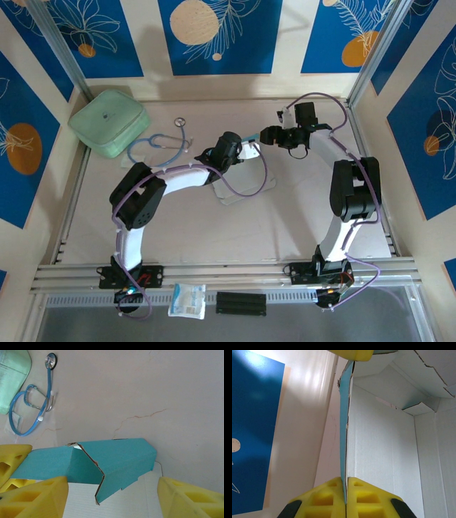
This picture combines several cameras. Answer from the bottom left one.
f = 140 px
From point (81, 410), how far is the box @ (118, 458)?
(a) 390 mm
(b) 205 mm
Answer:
b
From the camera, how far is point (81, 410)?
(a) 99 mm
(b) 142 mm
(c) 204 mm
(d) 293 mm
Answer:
d
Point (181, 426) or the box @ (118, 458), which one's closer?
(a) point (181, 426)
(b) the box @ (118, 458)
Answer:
b
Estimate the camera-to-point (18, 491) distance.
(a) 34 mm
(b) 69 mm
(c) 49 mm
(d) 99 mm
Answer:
b
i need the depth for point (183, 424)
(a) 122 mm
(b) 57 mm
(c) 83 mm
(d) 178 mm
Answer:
d
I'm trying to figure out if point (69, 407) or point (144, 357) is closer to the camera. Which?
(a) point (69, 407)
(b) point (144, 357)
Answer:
b
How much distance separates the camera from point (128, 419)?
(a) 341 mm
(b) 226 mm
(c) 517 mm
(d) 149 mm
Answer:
b
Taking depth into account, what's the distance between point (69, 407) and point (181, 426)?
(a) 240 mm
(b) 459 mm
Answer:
a
